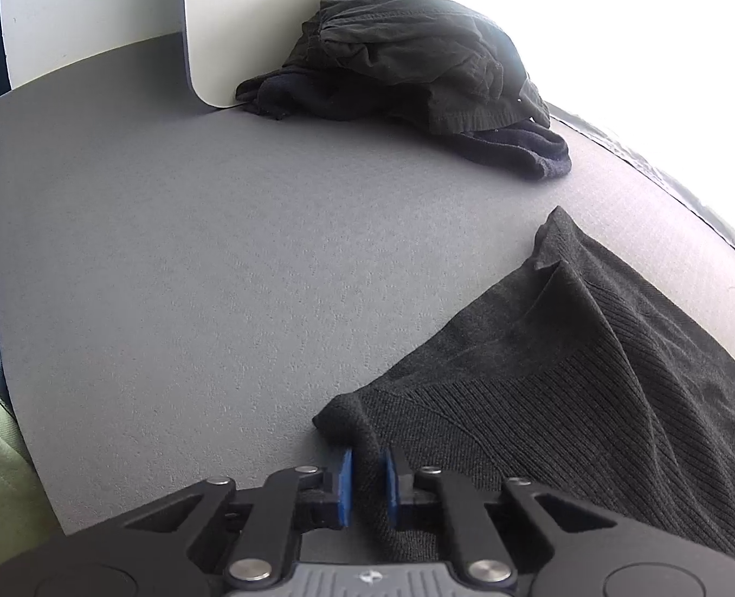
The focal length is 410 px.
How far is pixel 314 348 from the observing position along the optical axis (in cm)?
21.0

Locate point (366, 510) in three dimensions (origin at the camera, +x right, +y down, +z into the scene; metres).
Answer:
(-0.001, 0.081, 0.143)

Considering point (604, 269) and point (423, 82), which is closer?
point (604, 269)

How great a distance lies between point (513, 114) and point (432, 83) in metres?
0.140

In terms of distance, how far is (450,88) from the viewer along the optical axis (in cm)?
35.0

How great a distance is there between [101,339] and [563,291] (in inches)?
10.45

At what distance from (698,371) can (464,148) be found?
11.42 inches

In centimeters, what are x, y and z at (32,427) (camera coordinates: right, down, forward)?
(-18.1, 6.0, 15.6)

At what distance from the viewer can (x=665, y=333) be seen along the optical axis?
24.8cm

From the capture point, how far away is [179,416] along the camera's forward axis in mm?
174

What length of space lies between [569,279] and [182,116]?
432 millimetres

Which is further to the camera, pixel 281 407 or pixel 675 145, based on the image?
pixel 675 145

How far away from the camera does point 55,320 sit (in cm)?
20.3

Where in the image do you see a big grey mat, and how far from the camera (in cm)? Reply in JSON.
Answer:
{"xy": [208, 288], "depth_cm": 23.1}

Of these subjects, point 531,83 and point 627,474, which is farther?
point 531,83

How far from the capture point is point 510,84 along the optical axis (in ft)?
1.302

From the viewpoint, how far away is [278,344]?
209mm

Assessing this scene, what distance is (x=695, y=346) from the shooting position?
24.6 cm
